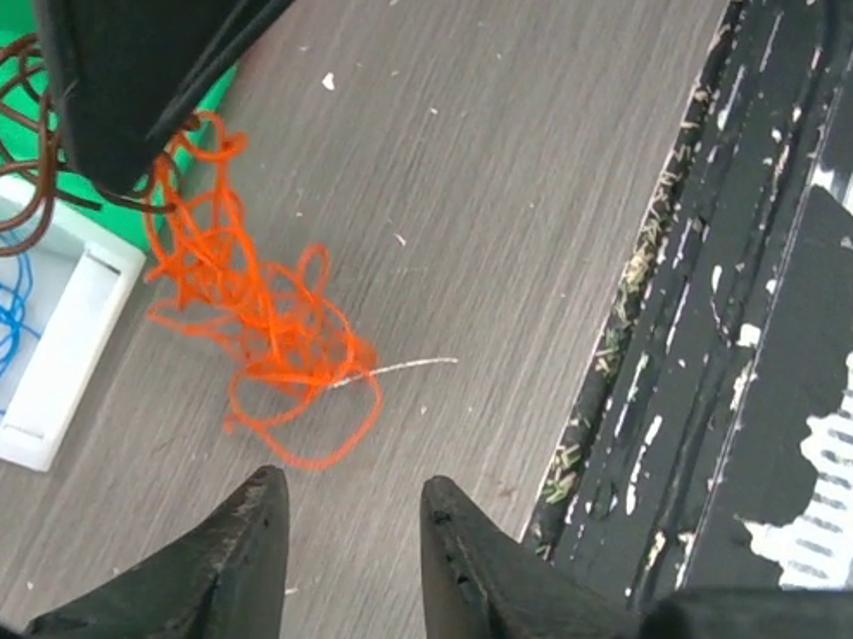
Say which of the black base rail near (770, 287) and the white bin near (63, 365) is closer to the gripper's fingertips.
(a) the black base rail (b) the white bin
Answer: (b)
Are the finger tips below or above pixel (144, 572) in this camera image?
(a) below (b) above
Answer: (b)
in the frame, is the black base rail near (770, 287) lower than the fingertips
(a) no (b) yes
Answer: (a)
